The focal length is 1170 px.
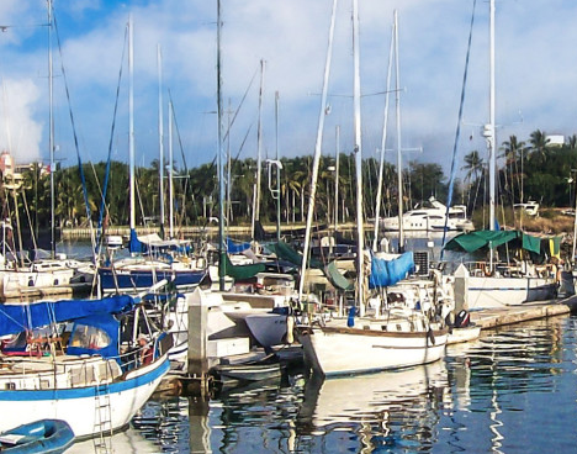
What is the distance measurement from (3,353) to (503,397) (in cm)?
1483

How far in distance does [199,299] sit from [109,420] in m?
5.95

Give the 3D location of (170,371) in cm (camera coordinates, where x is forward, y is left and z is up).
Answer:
(3516, 357, -439)

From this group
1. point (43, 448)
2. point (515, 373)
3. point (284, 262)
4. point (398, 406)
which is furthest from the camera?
point (284, 262)

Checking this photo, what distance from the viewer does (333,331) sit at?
117 ft

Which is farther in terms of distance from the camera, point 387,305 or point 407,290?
point 407,290

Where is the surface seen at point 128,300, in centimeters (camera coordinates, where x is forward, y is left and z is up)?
(3212, 443, -204)

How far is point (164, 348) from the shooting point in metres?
35.9

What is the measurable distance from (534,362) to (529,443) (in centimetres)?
1556

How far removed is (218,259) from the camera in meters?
54.7

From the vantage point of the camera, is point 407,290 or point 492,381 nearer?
point 492,381

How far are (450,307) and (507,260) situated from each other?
801 inches

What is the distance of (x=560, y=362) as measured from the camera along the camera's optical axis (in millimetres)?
42637

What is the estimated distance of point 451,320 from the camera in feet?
148

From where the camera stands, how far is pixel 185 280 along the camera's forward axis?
192 feet

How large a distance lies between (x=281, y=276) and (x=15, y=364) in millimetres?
32827

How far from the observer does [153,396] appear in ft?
113

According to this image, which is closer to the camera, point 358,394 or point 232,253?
point 358,394

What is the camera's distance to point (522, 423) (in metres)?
30.2

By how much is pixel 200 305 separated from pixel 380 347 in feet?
23.4

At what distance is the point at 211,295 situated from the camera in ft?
148

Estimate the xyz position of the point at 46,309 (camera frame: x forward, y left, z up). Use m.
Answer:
(29.41, 6.18, -2.10)

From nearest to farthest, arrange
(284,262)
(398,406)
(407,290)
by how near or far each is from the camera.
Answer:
(398,406)
(407,290)
(284,262)
